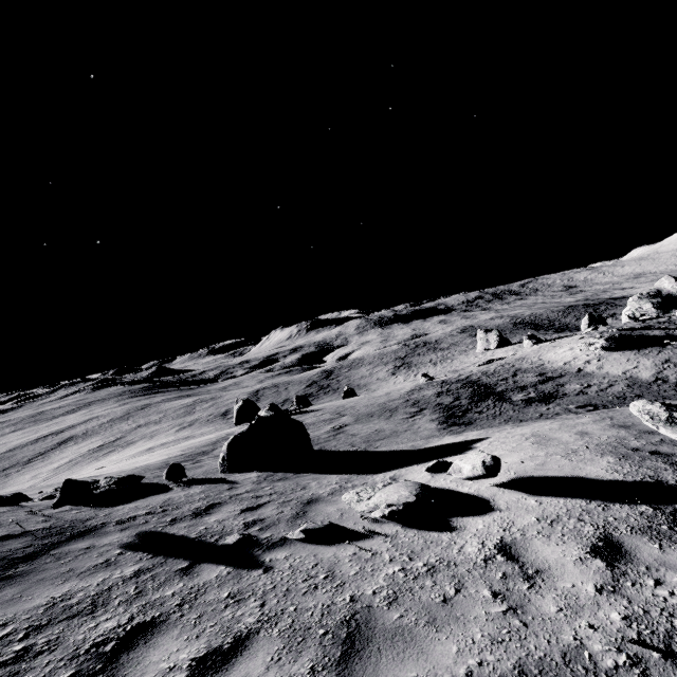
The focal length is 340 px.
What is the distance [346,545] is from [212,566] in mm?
1852

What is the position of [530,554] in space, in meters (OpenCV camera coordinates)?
(2.26, 2.55, 3.99)

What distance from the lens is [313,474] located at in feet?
31.4

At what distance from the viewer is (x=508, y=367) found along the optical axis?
31.7 m

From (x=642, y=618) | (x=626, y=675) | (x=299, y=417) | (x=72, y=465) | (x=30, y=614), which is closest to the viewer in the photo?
(x=626, y=675)

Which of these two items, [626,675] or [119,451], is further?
[119,451]

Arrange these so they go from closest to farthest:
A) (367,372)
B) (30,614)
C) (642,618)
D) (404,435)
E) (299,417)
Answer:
(642,618) → (30,614) → (404,435) → (299,417) → (367,372)

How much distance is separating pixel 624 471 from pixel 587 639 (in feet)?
13.6

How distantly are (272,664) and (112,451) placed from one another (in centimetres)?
6783

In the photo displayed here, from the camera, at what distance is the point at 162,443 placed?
46.7 meters

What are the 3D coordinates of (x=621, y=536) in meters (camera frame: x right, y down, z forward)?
(3.33, 2.33, 3.98)

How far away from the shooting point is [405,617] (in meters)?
3.21

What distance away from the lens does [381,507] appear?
584cm

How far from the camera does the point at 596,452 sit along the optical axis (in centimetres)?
697

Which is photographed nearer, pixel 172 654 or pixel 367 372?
pixel 172 654

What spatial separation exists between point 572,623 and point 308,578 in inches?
105

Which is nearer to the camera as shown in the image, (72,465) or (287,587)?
(287,587)

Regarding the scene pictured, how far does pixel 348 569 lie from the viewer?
418cm

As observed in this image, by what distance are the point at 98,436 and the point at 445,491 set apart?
8752 cm

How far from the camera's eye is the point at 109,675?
281 centimetres

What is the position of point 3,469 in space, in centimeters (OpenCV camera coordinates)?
(-6503, 2538, 6575)

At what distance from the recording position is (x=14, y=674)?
115 inches

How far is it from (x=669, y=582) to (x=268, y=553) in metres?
4.48
